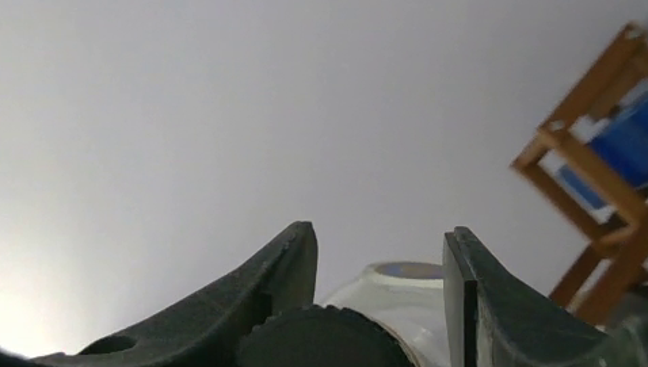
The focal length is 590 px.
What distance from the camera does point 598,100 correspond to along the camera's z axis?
1.477 ft

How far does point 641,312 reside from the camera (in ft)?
1.338

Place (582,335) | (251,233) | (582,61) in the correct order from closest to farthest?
(582,335), (582,61), (251,233)

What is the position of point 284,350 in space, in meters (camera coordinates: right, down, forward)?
(-0.006, 0.024, 0.087)

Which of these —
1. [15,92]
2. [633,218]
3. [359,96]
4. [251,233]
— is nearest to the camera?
[633,218]

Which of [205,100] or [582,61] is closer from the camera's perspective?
[582,61]

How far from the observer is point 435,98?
23.78 inches

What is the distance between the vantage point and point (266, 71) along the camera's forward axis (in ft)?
1.976

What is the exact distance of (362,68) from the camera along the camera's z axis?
58.5cm

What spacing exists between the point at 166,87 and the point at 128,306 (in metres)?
0.475

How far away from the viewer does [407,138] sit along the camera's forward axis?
2.135 ft

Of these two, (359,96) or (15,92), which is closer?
(359,96)

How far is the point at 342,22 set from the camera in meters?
0.549

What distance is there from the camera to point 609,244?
50.8cm

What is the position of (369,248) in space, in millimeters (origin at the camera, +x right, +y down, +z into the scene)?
(64, 89, 811)

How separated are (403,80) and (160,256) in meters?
0.464

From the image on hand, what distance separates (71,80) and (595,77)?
0.519 m

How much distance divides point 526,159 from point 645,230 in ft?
0.453

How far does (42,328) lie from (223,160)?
0.544 m

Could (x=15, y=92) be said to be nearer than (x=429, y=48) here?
No

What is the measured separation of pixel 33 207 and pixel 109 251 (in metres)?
0.113

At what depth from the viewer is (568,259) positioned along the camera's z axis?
0.781 meters

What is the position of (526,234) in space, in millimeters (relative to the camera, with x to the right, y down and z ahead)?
(268, 68, 752)
